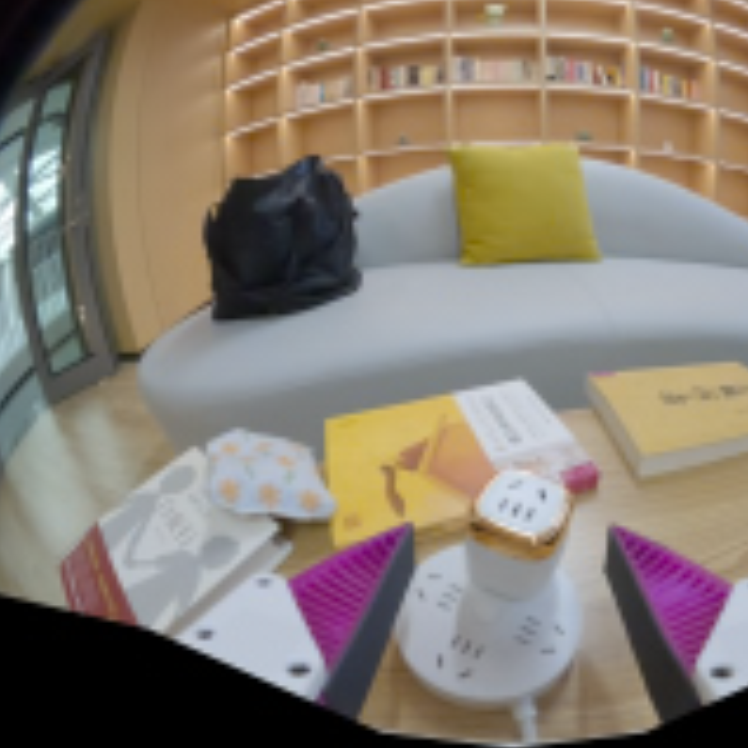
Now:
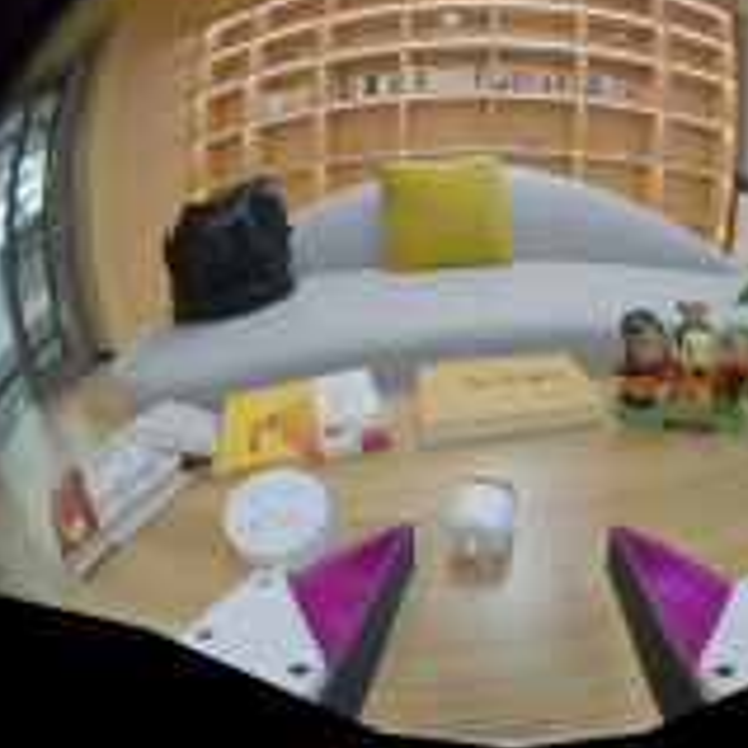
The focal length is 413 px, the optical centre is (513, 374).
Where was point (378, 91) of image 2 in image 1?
[421, 82]
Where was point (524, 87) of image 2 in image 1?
[575, 80]
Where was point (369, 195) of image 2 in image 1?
[438, 182]
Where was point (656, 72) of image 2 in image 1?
[704, 68]
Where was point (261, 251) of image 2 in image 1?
[323, 237]
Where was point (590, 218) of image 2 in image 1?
[672, 214]
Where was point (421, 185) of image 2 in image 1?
[499, 172]
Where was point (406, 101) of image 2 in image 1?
[453, 91]
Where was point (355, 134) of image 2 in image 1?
[398, 125]
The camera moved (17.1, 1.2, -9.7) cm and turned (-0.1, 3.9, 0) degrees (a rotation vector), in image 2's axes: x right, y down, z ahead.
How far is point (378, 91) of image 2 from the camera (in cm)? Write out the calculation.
Same point in image 1: (421, 82)
Lens distortion: too large to triangulate
Depth ≈ 209.7 cm
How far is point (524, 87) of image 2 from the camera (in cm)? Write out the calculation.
Same point in image 1: (575, 80)
Lens distortion: too large to triangulate
Depth ≈ 222.0 cm
